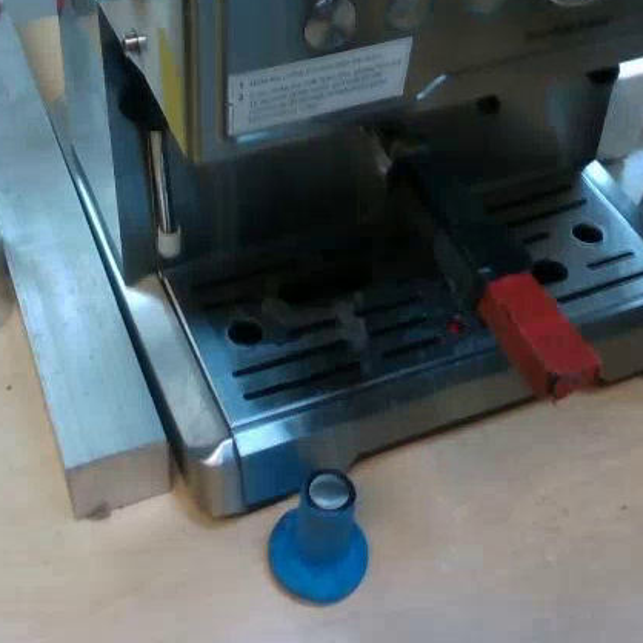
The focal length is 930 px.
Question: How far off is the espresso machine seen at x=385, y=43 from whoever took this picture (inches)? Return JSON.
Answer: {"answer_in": 12.9}

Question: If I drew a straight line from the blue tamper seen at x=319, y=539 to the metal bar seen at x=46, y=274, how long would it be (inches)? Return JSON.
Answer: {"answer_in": 8.6}

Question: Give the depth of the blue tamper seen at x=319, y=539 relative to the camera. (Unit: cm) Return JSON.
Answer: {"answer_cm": 43.5}

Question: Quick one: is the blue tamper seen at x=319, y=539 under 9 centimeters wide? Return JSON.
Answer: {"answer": true}

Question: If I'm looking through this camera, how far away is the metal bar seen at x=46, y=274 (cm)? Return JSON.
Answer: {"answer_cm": 53.2}

